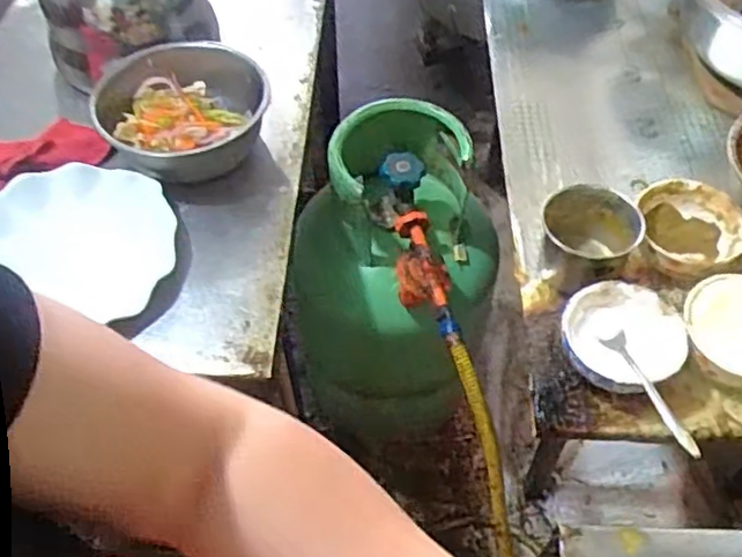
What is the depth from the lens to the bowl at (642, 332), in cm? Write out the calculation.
Opposite edges: (561, 336), (687, 336)
Actual span parallel to the image plane ≈ 12.0 cm
Span in the image = 687 - 561 = 126 px
Focal length ≈ 730 px
Distance = focal length * actual span / span in the image = 730 * 12.0 / 126 = 69.5 cm
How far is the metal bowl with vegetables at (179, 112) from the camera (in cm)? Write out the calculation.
Opposite edges: (89, 105), (269, 105)
Actual span parallel to the image plane ≈ 21.1 cm
Span in the image = 269 - 89 = 180 px
Distance = focal length * actual span / span in the image = 730 * 21.1 / 180 = 85.6 cm
